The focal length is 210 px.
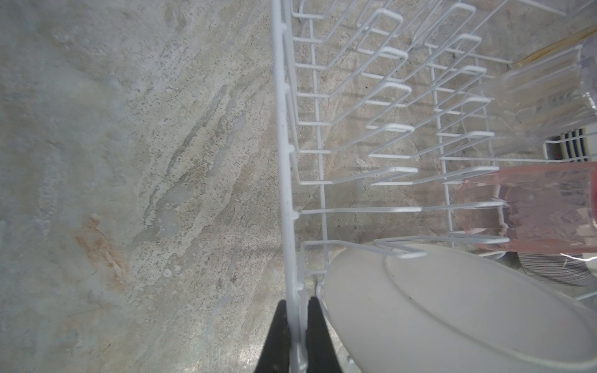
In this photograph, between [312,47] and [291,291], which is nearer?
[291,291]

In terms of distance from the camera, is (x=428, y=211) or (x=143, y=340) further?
(x=428, y=211)

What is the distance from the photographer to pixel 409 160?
24.6cm

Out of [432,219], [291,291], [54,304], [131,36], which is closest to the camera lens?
[291,291]

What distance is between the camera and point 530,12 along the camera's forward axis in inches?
13.82

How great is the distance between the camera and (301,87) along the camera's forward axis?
218 millimetres

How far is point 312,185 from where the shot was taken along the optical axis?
208 millimetres

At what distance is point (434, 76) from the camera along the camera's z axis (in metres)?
0.271

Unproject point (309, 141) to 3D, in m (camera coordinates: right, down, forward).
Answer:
(0.016, -0.047, 0.213)

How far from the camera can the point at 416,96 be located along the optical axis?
0.259 m

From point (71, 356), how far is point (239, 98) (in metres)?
0.222

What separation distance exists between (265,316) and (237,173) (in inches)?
4.74

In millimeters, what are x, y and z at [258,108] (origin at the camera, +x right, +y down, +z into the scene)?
(-33, -75, 202)

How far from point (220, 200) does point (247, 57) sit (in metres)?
0.133

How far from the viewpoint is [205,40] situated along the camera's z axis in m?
0.195

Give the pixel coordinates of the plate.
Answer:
(453,310)

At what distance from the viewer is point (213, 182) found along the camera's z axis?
0.600 ft

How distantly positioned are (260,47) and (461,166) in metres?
0.277
